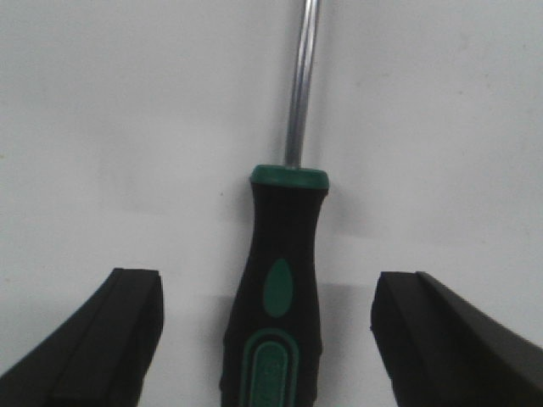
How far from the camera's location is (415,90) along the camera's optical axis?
0.151 m

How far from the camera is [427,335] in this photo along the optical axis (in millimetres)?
90

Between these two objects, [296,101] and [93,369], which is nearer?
[93,369]

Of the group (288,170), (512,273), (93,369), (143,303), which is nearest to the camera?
(93,369)

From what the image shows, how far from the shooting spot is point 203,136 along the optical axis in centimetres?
15.0

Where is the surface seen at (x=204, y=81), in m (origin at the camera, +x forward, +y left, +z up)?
(0.147, 0.023, 0.038)

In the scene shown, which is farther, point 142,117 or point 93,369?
point 142,117

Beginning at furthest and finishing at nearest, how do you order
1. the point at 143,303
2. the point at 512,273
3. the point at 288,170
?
the point at 512,273, the point at 288,170, the point at 143,303

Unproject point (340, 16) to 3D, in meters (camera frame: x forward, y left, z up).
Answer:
(0.150, -0.025, 0.061)

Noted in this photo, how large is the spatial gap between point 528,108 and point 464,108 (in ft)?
0.075

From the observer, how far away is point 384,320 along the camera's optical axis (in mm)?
109

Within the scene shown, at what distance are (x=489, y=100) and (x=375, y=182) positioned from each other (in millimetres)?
50

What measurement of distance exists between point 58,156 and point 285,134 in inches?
3.18

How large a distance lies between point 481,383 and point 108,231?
0.409 feet

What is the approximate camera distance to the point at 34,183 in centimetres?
15.0

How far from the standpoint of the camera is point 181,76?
14.7cm

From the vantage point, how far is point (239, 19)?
0.149 m

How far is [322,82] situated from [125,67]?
69mm

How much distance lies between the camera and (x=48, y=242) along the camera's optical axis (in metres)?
0.152

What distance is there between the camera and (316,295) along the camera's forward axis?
0.460ft

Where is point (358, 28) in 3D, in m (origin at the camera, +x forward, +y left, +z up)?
(0.150, -0.031, 0.057)

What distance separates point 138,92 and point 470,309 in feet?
0.397
